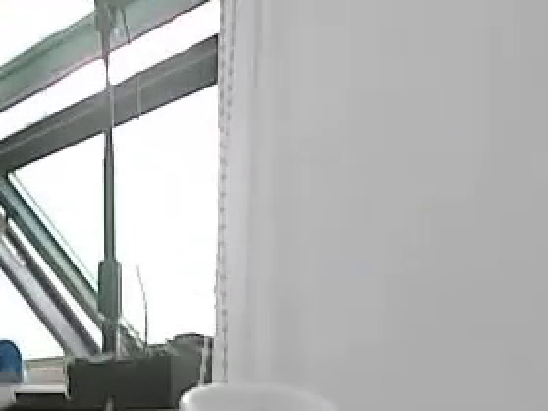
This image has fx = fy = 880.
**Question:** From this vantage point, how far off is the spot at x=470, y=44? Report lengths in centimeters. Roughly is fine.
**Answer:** 60

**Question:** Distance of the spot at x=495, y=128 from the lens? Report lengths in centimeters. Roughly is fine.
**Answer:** 57

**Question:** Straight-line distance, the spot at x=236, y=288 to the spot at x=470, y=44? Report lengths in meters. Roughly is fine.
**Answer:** 0.27

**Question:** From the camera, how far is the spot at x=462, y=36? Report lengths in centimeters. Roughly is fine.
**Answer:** 61

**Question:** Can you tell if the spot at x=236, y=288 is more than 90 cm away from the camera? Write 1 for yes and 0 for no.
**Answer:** 0

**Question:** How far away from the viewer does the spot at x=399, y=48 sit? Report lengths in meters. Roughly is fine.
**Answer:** 0.65

